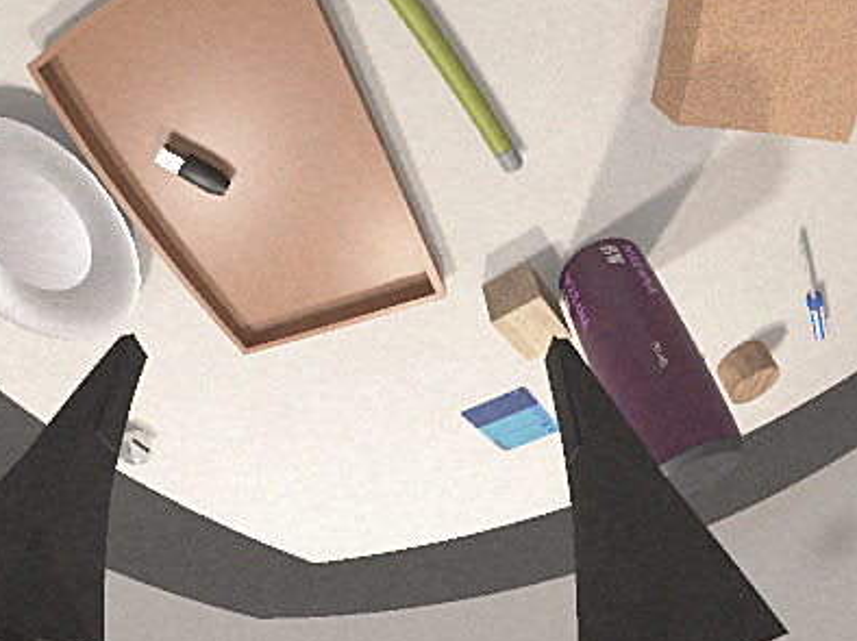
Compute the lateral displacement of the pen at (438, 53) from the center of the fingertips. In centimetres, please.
Right by 3.0 cm
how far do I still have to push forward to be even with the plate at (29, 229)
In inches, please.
Approx. 4.4 in
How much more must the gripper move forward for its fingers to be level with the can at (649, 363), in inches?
Approx. 1.6 in
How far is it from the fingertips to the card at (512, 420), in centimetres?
Approx. 29.8 cm
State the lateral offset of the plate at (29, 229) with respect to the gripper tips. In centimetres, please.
Left by 19.6 cm
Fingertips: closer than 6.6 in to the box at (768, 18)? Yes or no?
No
